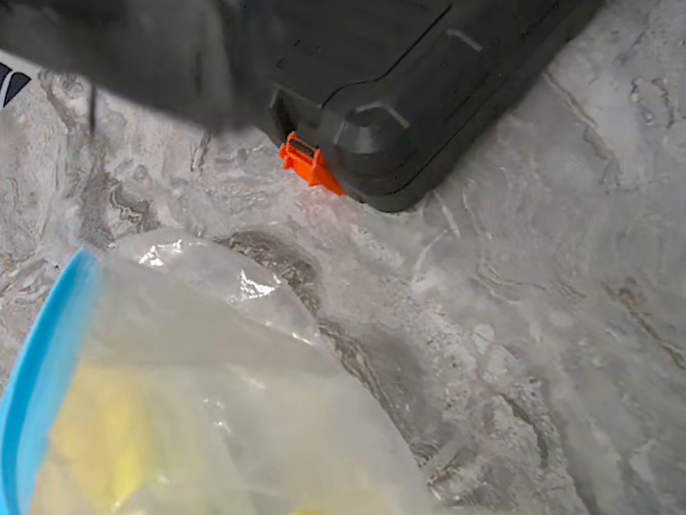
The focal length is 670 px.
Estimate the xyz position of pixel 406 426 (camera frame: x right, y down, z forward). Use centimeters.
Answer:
(3.1, 8.8, 40.2)

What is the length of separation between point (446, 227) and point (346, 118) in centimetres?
9.5

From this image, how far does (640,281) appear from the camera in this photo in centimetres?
41.3

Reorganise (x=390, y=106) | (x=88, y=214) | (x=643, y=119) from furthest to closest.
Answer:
(x=88, y=214)
(x=643, y=119)
(x=390, y=106)

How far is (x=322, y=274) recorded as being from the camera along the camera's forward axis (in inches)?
18.43

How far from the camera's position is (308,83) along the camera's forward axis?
0.445 metres

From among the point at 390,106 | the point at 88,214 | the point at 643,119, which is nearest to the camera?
the point at 390,106

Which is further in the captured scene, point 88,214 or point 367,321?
point 88,214

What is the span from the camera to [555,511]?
1.198 feet

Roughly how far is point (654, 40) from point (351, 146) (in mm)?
206

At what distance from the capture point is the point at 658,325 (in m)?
0.399

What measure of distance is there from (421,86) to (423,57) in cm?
1.9

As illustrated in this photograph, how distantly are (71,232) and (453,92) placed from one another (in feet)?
1.116

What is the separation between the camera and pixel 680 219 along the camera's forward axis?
42.5cm

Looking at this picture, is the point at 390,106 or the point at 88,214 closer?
the point at 390,106

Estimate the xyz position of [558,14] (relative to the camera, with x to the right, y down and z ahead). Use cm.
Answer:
(12.5, -14.1, 46.4)

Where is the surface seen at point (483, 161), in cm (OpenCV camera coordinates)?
(8.4, -5.9, 47.7)

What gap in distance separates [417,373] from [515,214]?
0.111 meters

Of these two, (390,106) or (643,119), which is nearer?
(390,106)

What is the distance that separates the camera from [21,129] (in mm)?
670

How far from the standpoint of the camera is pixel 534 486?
373mm

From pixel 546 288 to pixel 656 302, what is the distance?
5.0cm

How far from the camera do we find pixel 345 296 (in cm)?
45.6
